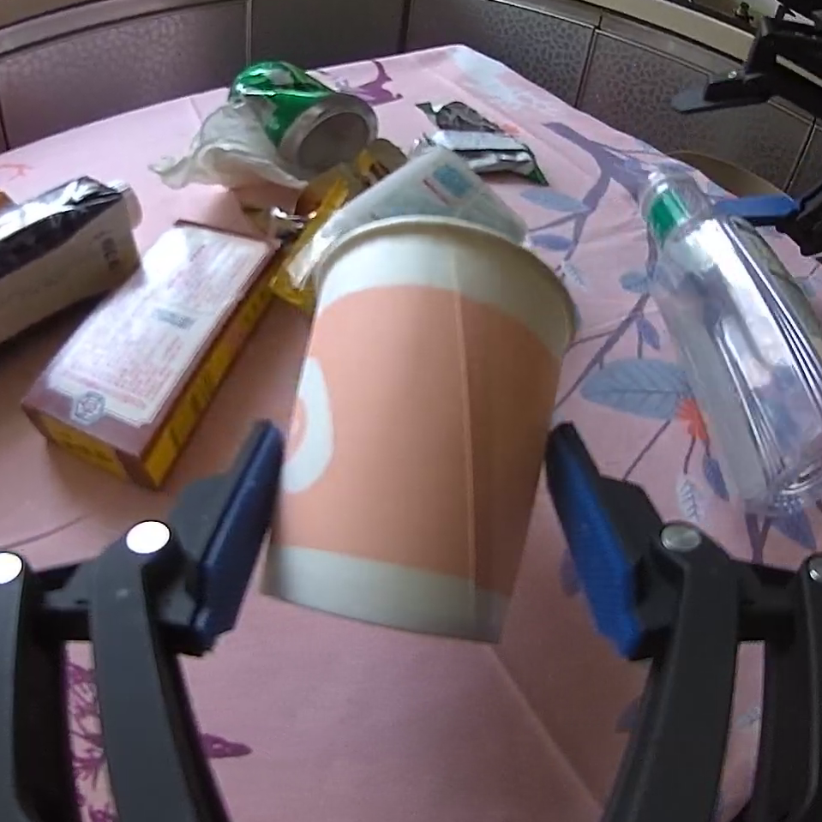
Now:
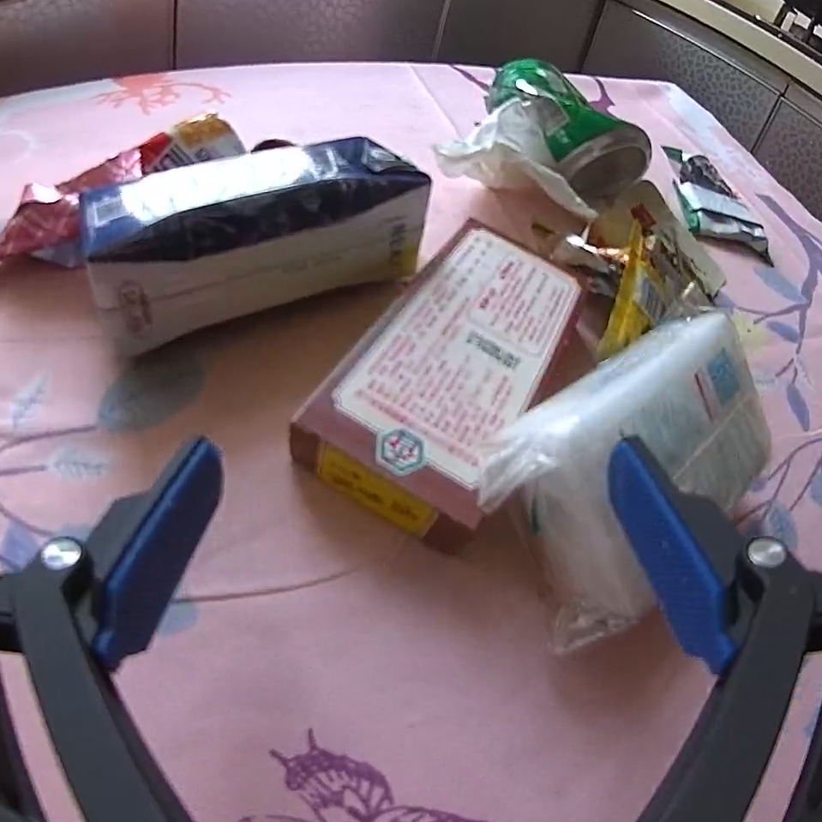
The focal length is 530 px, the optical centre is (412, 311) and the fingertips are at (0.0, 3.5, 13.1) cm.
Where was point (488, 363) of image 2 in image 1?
[165, 329]
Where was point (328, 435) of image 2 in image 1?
[42, 407]
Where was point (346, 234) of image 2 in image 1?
[63, 257]
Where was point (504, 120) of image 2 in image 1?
[215, 126]
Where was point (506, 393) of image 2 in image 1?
[176, 349]
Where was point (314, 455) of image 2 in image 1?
[44, 427]
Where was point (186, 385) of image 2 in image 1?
out of view
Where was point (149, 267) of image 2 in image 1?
out of view
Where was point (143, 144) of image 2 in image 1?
out of view
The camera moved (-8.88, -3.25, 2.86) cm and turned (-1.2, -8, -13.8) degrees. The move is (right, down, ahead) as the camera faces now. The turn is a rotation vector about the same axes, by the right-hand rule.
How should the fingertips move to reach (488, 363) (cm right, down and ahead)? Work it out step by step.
Same point in image 1: (165, 329)
Lens distortion: too large to triangulate
Estimated depth ≈ 16.6 cm
Right of the camera = (x - centre x) * depth / focal length = (488 - 412) * 16.6 / 530 = 2.4 cm
Down from the camera = (y - centre y) * depth / focal length = (363 - 311) * 16.6 / 530 = 1.6 cm
From the fingertips = (right, down, depth) - fingertips = (2.4, 1.6, 16.6) - (0.0, 3.5, 13.1) = (2.4, -1.9, 3.5) cm
Would the fingertips close on that exact spot? no
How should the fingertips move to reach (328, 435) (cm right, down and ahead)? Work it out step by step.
Same point in image 1: (42, 407)
Lens distortion: too large to triangulate
Estimated depth ≈ 13.9 cm
Right of the camera ≈ -2.3 cm
Down from the camera ≈ 3.4 cm
From the fingertips = (right, down, depth) - fingertips = (-2.3, 3.4, 13.9) - (0.0, 3.5, 13.1) = (-2.3, -0.1, 0.8) cm
Would the fingertips close on that exact spot? maybe
